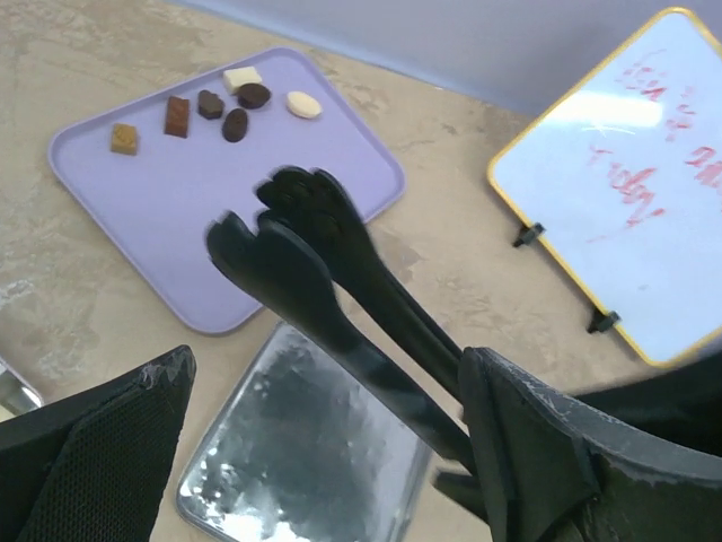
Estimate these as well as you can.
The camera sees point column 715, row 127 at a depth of 54.8 centimetres.
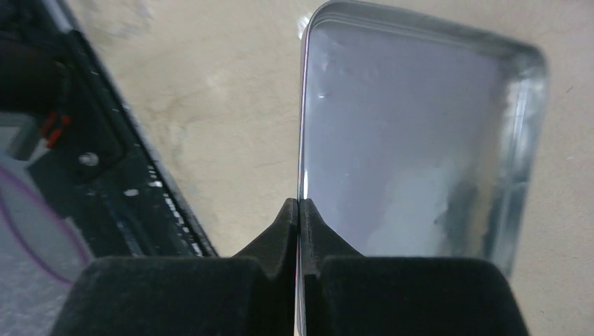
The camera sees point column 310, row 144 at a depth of 15.0 centimetres.
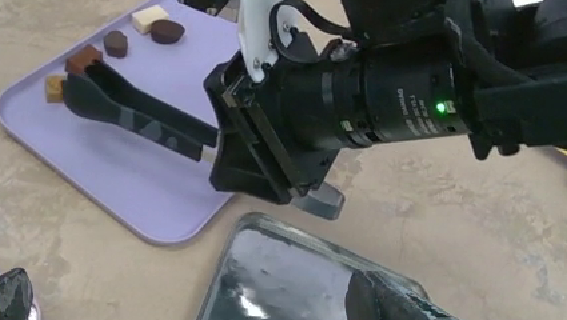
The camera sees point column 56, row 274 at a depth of 42.5 centimetres.
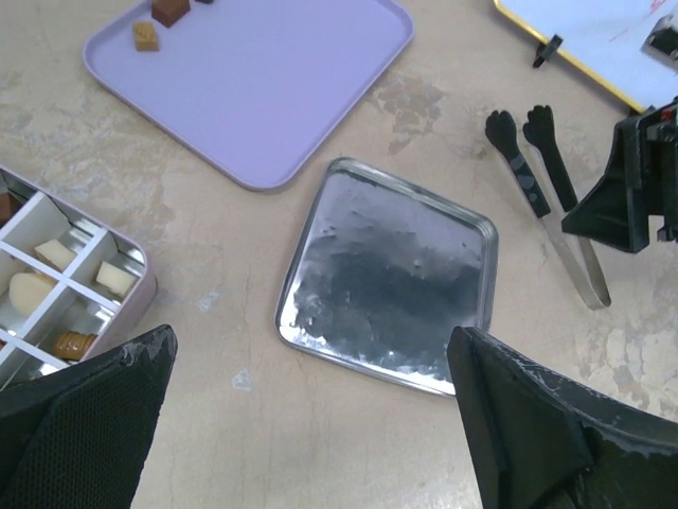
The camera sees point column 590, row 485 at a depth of 7.5 centimetres.
